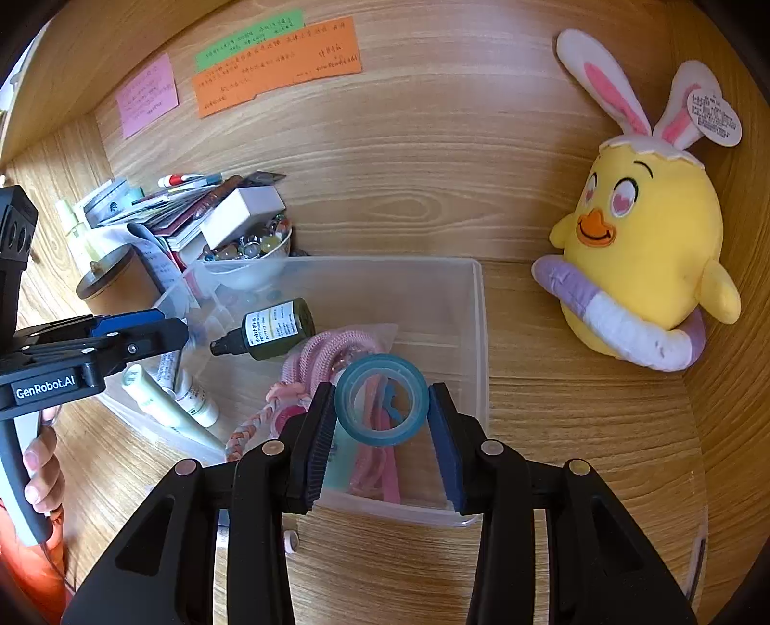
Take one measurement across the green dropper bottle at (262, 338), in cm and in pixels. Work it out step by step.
Physical size ≈ 3.8 cm
Endpoints: (254, 312), (269, 358)
Apparent size = √((269 − 254)² + (358 − 312)²) = 48 px
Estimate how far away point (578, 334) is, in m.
0.199
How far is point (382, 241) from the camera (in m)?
0.328
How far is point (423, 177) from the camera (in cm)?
26.8
